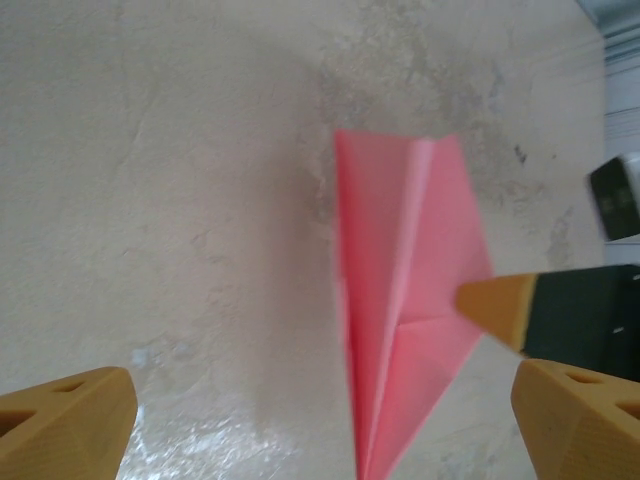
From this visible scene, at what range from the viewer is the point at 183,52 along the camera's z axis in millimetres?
199

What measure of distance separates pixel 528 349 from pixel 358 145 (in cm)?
12.7

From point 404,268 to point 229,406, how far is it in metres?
0.121

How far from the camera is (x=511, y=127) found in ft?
1.420

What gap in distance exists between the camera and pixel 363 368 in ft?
0.630

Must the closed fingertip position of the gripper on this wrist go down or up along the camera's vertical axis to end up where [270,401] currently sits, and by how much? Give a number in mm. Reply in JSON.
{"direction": "down", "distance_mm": 62}

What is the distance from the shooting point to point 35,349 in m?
0.158

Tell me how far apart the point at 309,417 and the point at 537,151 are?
0.423 meters

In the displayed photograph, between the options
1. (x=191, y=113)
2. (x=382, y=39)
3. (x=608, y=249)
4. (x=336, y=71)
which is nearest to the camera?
(x=191, y=113)

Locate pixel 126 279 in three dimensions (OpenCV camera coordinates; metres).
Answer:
(-0.088, 0.020, 0.181)

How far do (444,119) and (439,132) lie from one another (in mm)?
16

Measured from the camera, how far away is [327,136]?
0.854 feet

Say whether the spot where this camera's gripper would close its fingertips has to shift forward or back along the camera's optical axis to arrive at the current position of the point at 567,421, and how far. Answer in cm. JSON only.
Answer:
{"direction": "back", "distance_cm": 1.9}

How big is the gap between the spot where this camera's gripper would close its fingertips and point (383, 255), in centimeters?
10.7

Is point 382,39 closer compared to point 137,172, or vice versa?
point 137,172

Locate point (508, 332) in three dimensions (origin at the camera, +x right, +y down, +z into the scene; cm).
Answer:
(8.8, 4.3, 17.7)

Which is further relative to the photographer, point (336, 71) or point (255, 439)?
point (336, 71)

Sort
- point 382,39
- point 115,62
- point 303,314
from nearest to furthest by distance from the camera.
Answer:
point 115,62 < point 303,314 < point 382,39

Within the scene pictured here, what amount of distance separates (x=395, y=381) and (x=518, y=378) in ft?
0.344

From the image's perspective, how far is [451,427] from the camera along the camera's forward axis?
13.64 inches

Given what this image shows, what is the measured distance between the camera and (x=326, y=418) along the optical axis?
0.256 meters

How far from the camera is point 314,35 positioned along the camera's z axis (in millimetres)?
255

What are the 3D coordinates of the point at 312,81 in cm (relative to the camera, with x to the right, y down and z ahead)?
(-0.2, -10.2, 25.4)

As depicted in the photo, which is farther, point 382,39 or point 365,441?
point 382,39

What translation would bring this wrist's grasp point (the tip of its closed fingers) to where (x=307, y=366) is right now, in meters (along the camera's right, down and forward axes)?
(-0.006, 0.047, 0.152)

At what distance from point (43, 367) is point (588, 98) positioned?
746 mm

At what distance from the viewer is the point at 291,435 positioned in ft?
0.778
